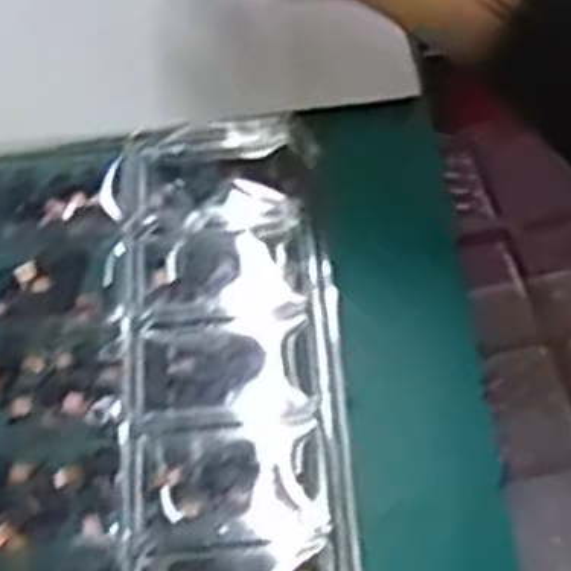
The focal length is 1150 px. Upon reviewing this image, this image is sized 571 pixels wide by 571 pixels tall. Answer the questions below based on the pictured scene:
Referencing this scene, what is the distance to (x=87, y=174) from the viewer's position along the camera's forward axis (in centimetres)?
45.1

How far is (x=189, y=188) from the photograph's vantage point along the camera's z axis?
443mm

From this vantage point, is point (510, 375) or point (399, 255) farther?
point (510, 375)

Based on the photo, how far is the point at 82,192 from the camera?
446 mm

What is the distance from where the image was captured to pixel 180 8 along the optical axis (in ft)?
1.684

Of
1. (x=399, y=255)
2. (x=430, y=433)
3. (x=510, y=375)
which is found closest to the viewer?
(x=430, y=433)

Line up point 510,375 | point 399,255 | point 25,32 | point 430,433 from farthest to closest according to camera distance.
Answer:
point 510,375
point 25,32
point 399,255
point 430,433

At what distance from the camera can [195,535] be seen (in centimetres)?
36.8

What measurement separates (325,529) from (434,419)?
0.053m

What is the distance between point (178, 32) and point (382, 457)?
227 millimetres

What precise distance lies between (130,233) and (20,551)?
12.6 centimetres

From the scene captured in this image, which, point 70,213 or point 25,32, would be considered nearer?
point 70,213

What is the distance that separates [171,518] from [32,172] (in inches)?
6.17

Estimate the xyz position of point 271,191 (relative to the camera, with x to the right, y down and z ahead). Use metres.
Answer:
(-0.005, -0.036, 0.438)

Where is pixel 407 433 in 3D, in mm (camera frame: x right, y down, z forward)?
(41, 49, 383)

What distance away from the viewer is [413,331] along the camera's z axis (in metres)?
0.406

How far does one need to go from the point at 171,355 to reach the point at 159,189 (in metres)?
0.074

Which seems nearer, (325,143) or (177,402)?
(177,402)

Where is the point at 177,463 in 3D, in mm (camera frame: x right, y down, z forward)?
(-36, 59, 380)

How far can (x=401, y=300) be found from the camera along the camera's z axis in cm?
41.5

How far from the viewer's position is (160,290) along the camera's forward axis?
420 millimetres

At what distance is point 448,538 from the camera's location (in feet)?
1.186

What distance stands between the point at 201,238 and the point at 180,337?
43mm
